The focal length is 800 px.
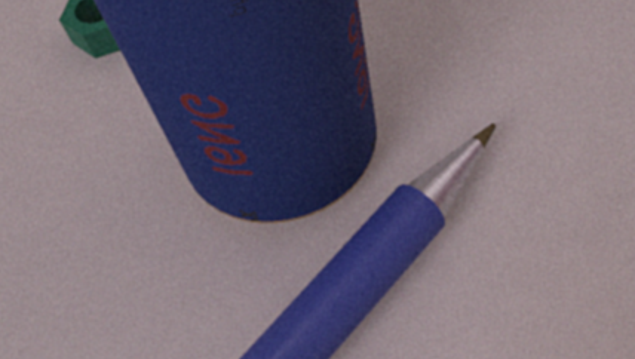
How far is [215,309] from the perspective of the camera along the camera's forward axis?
198mm

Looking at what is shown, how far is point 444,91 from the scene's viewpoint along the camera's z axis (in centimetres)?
22.6

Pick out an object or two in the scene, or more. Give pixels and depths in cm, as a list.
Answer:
- can (233, 28): 15.0 cm
- nut (83, 33): 24.5 cm

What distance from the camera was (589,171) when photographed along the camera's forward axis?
20.4 cm

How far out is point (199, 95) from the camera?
0.165 m

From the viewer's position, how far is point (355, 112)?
0.190 meters

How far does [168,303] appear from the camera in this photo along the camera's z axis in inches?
7.93

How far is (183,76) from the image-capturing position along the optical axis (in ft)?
0.530

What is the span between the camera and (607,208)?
0.197 m
